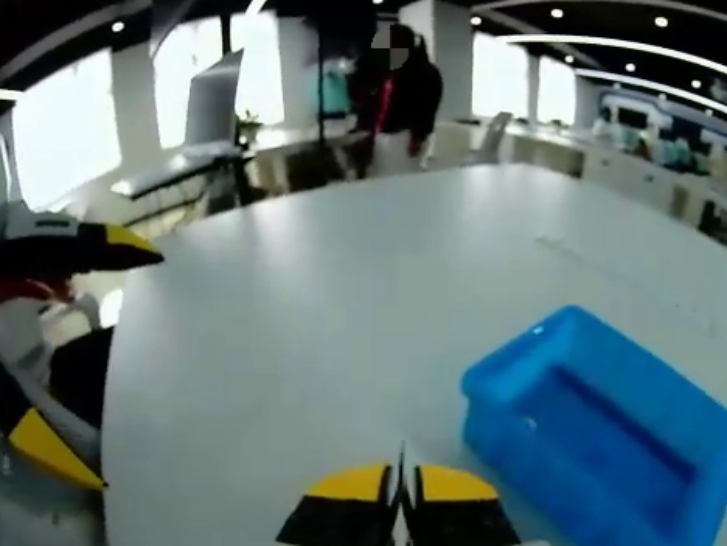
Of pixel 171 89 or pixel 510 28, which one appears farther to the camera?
pixel 510 28

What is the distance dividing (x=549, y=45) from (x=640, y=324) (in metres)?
5.998

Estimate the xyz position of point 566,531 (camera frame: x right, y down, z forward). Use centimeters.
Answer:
(10.6, 13.8, 10.9)

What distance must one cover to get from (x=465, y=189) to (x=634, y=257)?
39.4 cm

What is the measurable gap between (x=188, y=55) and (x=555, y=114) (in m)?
5.718

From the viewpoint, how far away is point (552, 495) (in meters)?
0.117

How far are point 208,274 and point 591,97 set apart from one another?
6.787 metres

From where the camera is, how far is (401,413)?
20.5cm

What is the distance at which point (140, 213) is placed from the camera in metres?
3.257

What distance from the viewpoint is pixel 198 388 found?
0.232m

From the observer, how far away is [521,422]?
12.8 cm

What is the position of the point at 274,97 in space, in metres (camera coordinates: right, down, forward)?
(-1.158, -2.203, 3.591)

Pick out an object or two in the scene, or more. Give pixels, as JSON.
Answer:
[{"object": "thin tweezers", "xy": [398, 521]}]

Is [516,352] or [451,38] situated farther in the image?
[451,38]

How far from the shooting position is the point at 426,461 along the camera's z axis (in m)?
0.171

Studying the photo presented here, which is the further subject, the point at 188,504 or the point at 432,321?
the point at 432,321

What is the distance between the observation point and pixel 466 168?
0.887 m

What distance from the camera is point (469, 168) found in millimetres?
887
